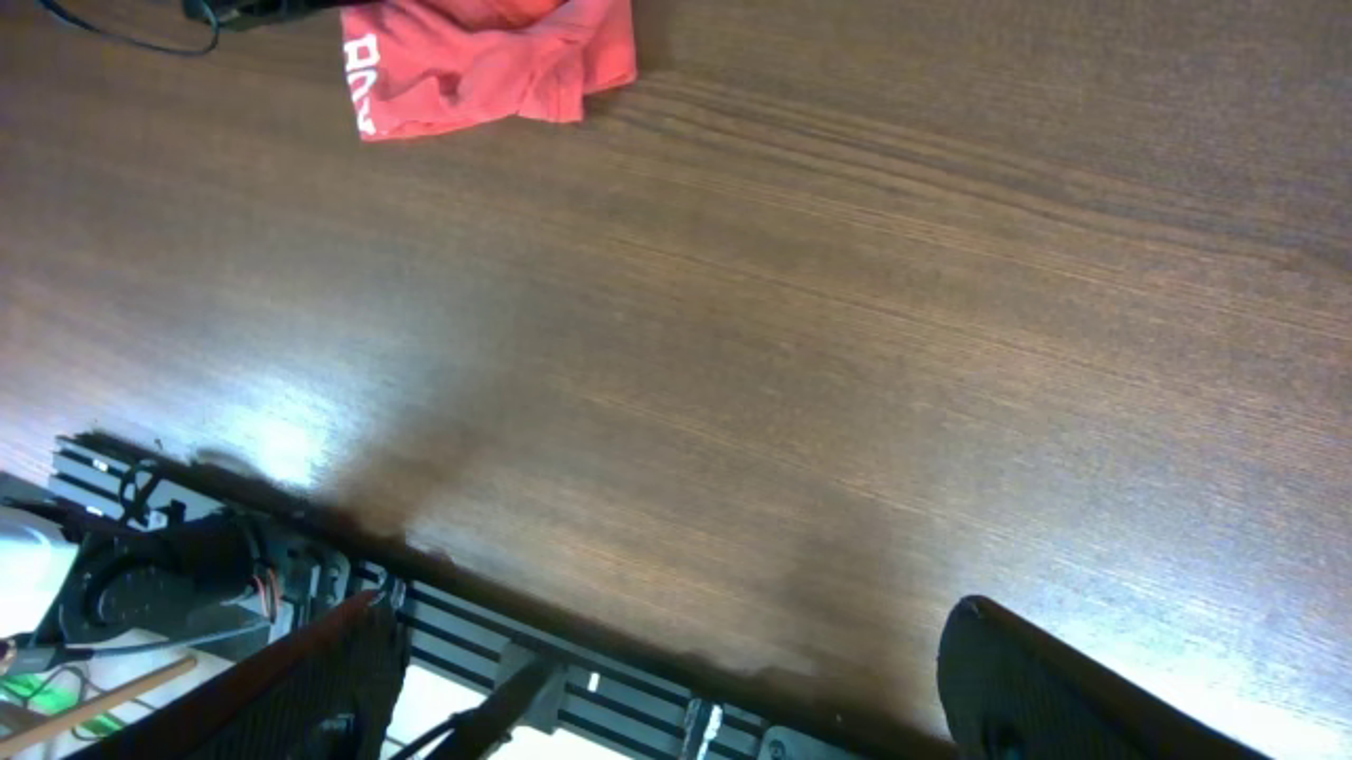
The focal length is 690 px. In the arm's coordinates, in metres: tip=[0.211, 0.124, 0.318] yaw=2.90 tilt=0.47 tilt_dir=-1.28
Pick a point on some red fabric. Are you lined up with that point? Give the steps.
Red fabric: at (457, 62)
Going straight down, the gripper lands at: (810, 423)
Offset right in the image ~ -0.218 m
Offset up in the image ~ 0.226 m
Image right, in the arm's axes = (cos(yaw), sin(yaw)) = (cos(2.90), sin(2.90)) = (-0.971, 0.239)
Image up, in the arm's axes = (-sin(yaw), cos(yaw)) = (-0.239, -0.971)
Move = offset right * image right + offset up * image up = -0.218 * (-0.971, 0.239) + 0.226 * (-0.239, -0.971) = (0.158, -0.272) m
Goal = tip + move = (0.211, 0.124) + (0.158, -0.272) = (0.369, -0.148) m
Length of the move = sqrt(0.158**2 + (-0.272)**2) = 0.315 m
Lined up (within 0.02 m)? 0.315 >= 0.02, so no
